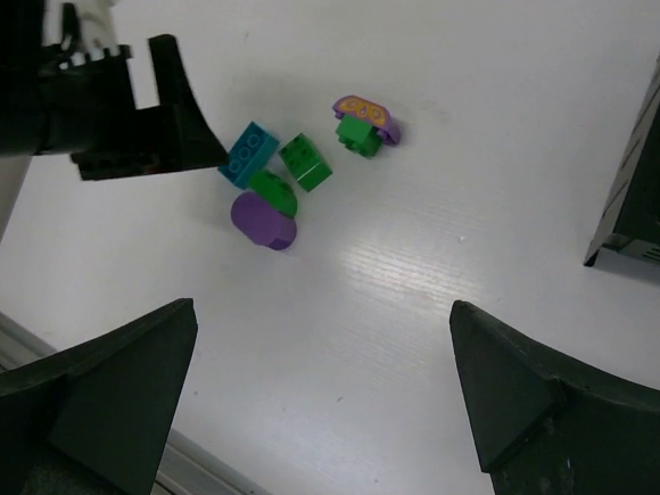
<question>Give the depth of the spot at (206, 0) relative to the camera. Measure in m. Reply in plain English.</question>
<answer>I'd say 0.549 m.</answer>
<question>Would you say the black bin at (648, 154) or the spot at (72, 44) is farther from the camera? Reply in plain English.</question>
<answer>The spot at (72, 44) is more distant.</answer>
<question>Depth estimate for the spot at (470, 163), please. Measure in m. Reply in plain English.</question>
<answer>It's roughly 0.384 m from the lens.</answer>
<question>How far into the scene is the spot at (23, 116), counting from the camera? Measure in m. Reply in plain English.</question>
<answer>0.263 m or so.</answer>
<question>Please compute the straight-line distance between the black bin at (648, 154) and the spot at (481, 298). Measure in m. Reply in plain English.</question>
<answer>I'd say 0.171 m.</answer>
